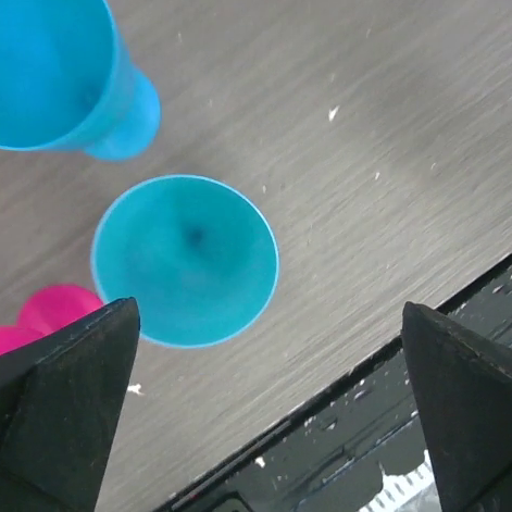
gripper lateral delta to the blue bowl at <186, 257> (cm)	left by 5.7
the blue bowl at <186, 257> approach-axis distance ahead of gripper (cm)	11.7
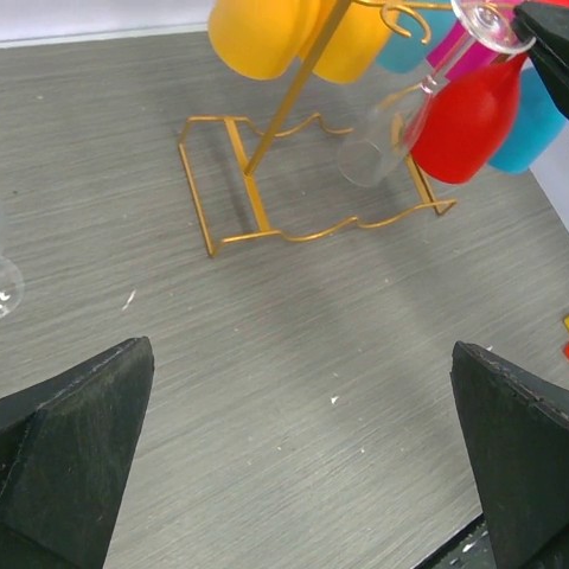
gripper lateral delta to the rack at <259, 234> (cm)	left by 5.0
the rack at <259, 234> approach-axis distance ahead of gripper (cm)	31.6
